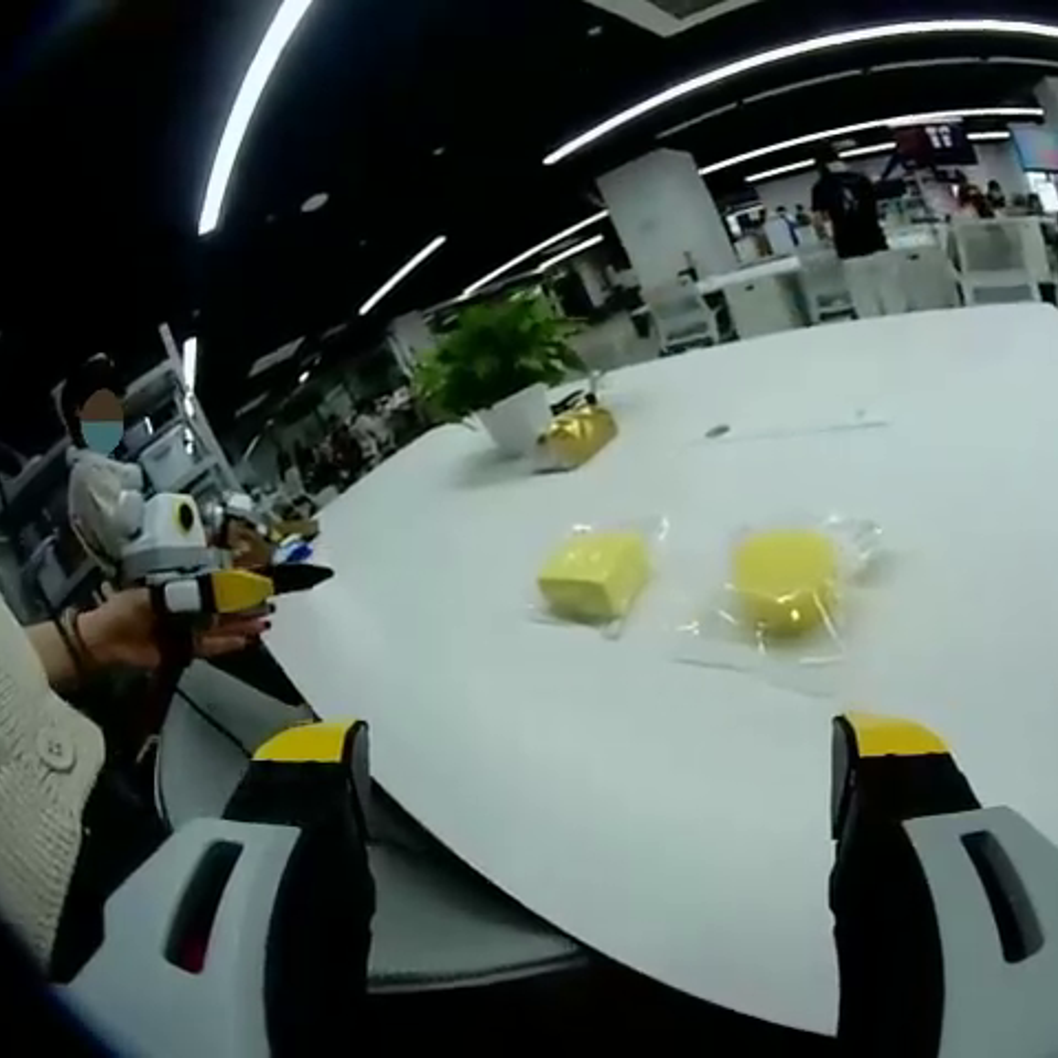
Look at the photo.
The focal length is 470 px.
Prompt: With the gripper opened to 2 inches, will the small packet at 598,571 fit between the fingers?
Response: Nope

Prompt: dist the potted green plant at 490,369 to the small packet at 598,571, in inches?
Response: 23.4 inches

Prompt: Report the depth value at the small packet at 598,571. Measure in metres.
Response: 0.395 metres

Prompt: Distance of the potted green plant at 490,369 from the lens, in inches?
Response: 33.1 inches

